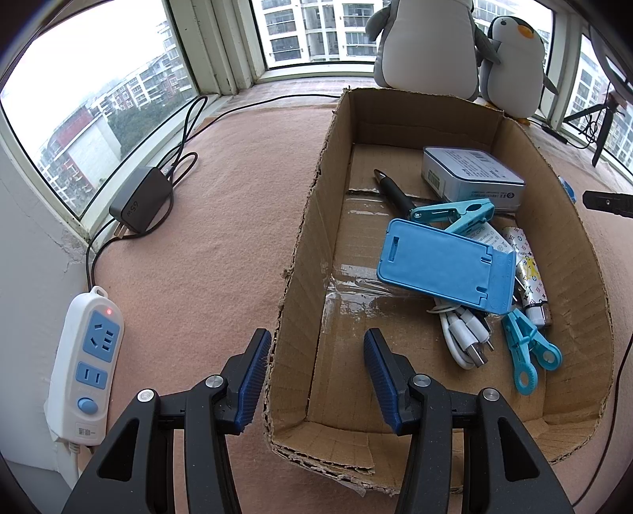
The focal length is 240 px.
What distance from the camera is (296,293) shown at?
93 millimetres

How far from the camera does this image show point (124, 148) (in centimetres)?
25.4

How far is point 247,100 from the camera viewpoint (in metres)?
0.35

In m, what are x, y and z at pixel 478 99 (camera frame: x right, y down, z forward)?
(0.309, -0.327, 0.303)

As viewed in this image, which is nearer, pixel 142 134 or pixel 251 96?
pixel 142 134

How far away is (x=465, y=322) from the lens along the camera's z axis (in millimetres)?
109

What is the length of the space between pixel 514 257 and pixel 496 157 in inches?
6.07

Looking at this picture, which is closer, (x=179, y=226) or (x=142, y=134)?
(x=179, y=226)

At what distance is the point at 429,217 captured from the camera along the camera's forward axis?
140 mm

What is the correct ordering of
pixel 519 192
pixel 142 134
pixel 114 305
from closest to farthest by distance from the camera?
pixel 519 192
pixel 114 305
pixel 142 134

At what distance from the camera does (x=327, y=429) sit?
0.10 metres

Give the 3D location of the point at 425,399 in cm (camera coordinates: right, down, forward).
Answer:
(3.5, 4.2, 6.6)

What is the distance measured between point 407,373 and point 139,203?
10.45 inches

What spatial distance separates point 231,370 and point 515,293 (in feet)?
0.57

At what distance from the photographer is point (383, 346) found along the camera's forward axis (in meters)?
0.10

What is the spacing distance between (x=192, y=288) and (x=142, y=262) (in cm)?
7.8

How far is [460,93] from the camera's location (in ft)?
0.85

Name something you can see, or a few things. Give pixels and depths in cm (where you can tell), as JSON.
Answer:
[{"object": "torn cardboard box", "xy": [312, 221], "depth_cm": 11.0}, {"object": "blue phone stand", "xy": [447, 269], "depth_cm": 11.4}, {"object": "grey tin", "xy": [470, 178], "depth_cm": 12.6}, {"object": "black pen", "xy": [391, 189], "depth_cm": 16.9}, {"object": "white cable", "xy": [463, 336]}, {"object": "patterned tube", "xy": [530, 273]}]
